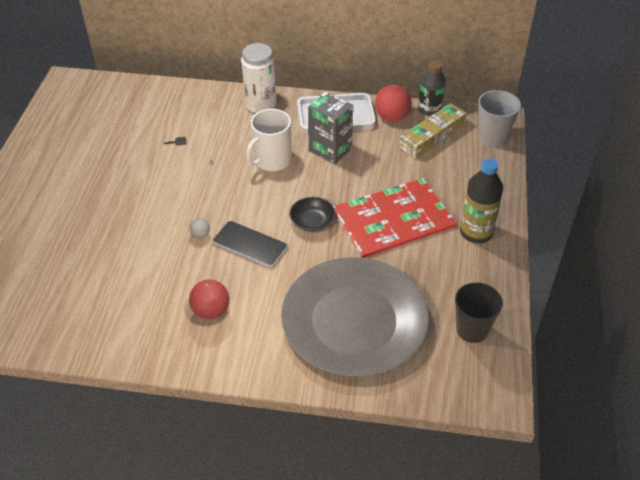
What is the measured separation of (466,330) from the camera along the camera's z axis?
143.9 centimetres

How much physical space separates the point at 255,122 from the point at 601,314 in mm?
852

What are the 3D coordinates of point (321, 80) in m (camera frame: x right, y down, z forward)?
(0.004, -0.438, 2.249)

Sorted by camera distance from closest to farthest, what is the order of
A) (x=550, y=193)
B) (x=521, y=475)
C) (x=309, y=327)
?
(x=309, y=327) < (x=521, y=475) < (x=550, y=193)

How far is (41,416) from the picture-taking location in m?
2.382

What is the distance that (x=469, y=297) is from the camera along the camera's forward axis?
57.81 inches

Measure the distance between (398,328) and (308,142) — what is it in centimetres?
51.2

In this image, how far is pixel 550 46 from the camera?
3593mm

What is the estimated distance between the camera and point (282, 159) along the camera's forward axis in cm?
175.3

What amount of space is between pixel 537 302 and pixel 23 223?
1653 mm

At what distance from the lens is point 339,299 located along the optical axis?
153.0 cm

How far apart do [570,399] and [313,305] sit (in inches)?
32.07

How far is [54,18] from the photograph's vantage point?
3755mm

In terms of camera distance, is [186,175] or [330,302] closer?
[330,302]

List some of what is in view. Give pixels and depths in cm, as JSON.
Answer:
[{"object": "ball", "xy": [200, 228], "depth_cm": 161.1}, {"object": "box", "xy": [432, 131], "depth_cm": 179.7}]

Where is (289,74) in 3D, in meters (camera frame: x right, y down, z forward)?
(-0.084, -0.454, 2.250)

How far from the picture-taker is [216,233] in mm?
1648

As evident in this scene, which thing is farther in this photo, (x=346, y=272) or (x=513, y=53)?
(x=513, y=53)
